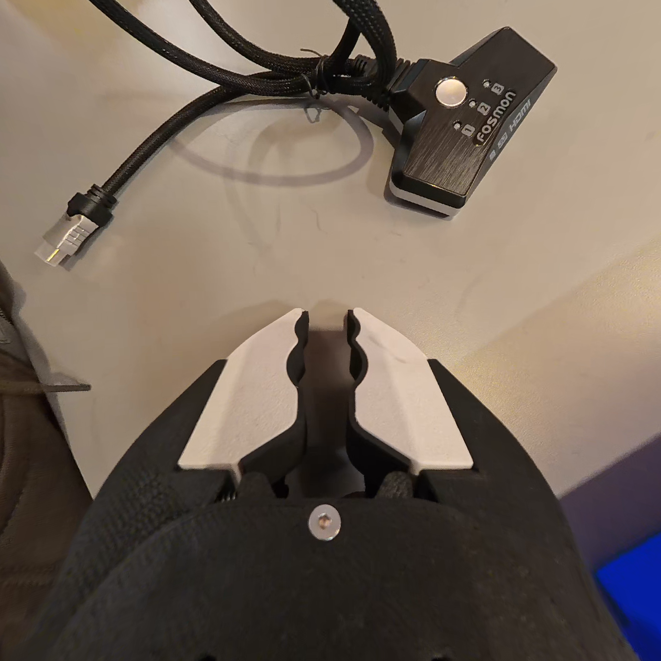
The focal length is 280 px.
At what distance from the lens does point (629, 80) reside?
14.6 cm

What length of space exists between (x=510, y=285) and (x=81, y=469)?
252mm

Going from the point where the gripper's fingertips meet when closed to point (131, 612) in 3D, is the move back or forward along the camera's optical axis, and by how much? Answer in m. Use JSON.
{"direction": "back", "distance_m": 0.104}

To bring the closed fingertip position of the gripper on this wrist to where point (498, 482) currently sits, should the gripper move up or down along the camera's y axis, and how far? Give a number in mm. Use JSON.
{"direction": "down", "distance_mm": 41}

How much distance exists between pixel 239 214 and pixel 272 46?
0.13 metres

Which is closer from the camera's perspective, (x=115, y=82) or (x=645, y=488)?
(x=645, y=488)

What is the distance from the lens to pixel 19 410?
0.498 feet

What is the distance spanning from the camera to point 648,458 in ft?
0.38

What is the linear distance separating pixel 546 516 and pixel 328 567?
4.4cm

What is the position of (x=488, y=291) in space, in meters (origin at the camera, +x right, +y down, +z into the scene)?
(0.080, -0.020, 0.140)

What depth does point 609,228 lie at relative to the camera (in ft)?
0.44

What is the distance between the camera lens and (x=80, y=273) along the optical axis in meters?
0.18

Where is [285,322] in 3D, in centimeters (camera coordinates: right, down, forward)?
(-1.9, -0.3, 11.5)

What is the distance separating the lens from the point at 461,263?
14.4cm

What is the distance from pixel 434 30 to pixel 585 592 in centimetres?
26.1

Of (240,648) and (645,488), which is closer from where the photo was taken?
(240,648)

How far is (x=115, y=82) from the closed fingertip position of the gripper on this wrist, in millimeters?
248

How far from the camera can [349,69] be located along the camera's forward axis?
152mm

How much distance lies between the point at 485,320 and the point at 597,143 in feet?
0.36

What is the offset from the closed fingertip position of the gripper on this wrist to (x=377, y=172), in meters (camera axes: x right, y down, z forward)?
(0.028, -0.084, 0.017)

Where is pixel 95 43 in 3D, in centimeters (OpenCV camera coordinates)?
(-18.6, -22.7, 22.0)

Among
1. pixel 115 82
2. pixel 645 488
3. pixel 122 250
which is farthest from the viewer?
pixel 115 82

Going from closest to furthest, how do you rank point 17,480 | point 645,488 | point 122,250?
point 645,488 → point 17,480 → point 122,250

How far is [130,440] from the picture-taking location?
0.16 meters

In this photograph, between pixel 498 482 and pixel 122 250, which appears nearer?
pixel 498 482

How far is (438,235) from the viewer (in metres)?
0.15

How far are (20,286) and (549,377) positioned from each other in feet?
1.05
